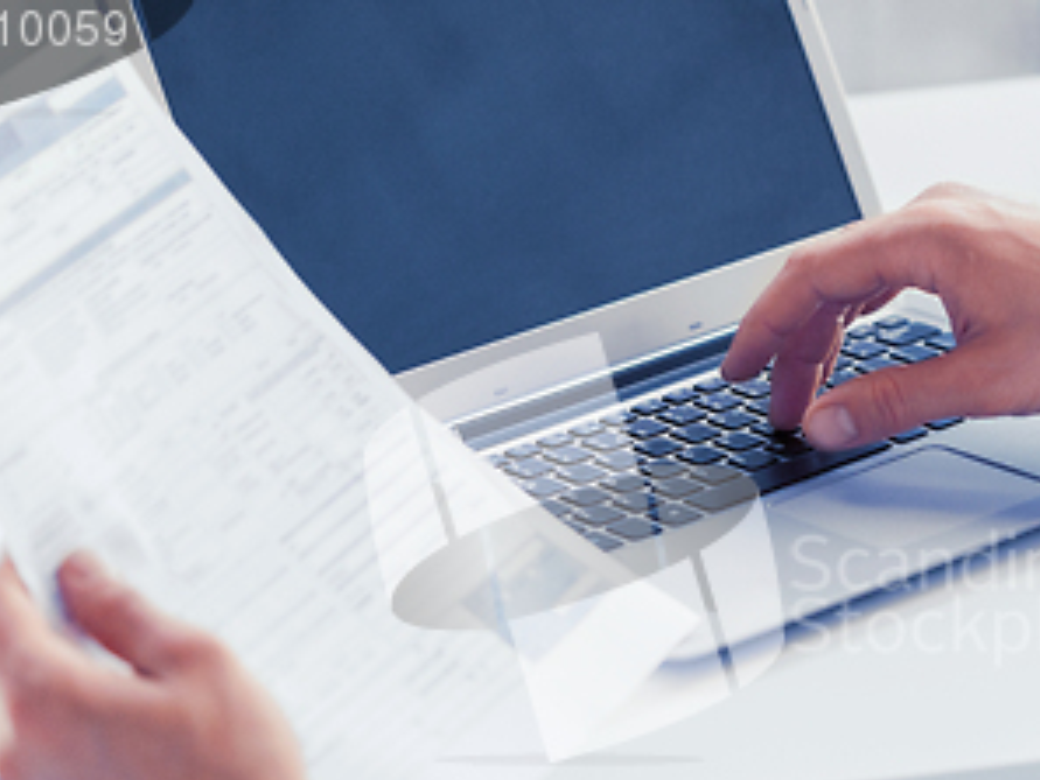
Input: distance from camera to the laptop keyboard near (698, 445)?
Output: 82.2 centimetres.
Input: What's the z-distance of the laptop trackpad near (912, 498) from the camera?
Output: 77.4 centimetres.
